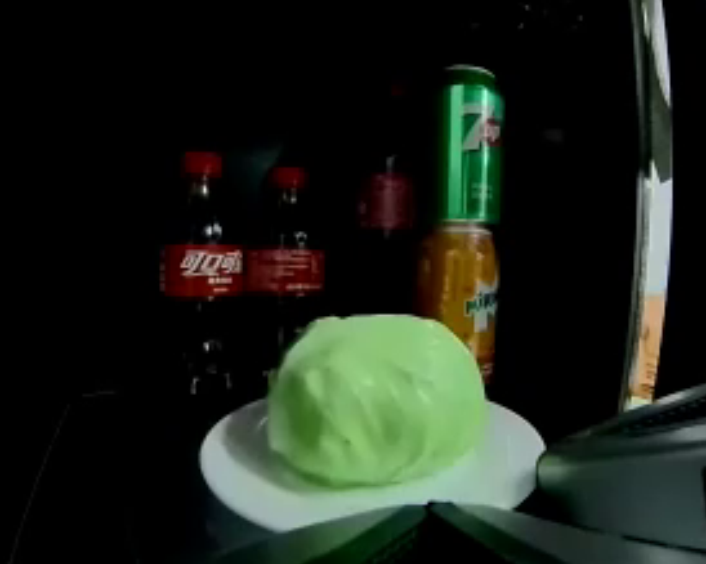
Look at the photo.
Range to the cabbage at <377, 397>? Give it in cm. Leave out the unit.
13.8
how far away is the orange can at <465, 292> from the camera in this shot
Give it in cm. Leave out the unit.
24.3
Quick one: depth of the green can at <470, 142>? Give it in cm. Leave out the unit.
23.7
Along the viewing direction, how far away is pixel <635, 493>? Give it in cm. Leave out the unit.
8.7
Can you tell if pixel <431, 426> is closer to the camera than pixel <439, 233>? True or false?
True
Next: pixel <560, 467> or pixel <452, 148>, which is closer to the camera?
pixel <560, 467>
Judging by depth only, is pixel <475, 271> nearer to the viewer than pixel <320, 351>? True or false?
False
Say how far the orange can at <465, 292> is from the green can at <470, 142>. Give it in cm. Leave out the unit.
9.8
